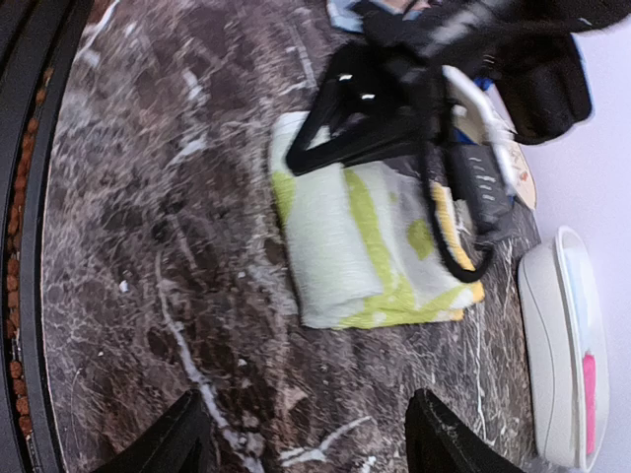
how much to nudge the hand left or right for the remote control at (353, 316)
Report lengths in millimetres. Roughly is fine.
I don't see the remote control anywhere in the frame.

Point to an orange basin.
I don't see the orange basin anywhere in the frame.

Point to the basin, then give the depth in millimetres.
(552, 345), 326 millimetres

